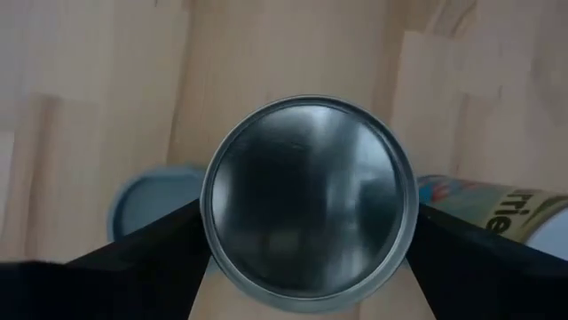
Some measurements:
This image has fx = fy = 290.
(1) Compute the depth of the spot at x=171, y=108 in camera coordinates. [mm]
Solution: approximately 186 mm
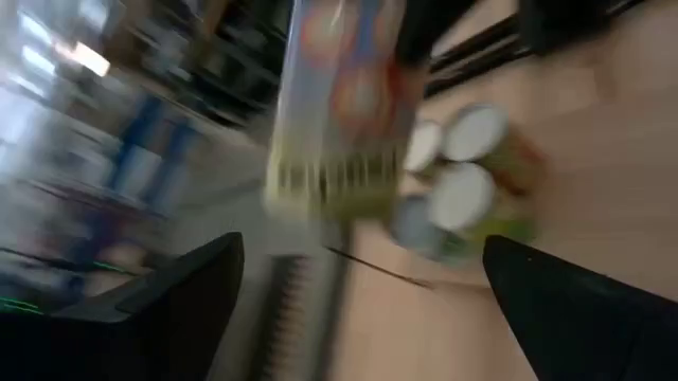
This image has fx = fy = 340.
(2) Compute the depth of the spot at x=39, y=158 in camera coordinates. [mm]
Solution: approximately 3986 mm
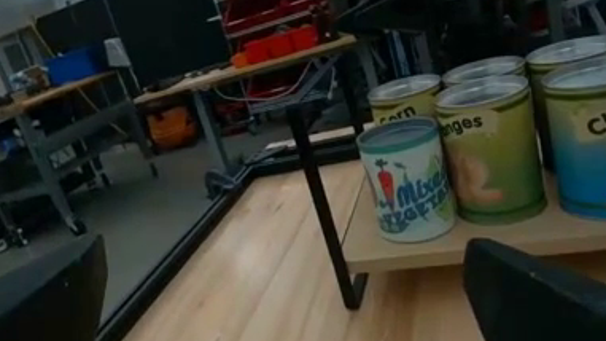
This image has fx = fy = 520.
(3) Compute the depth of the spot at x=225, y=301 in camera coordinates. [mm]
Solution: approximately 508 mm
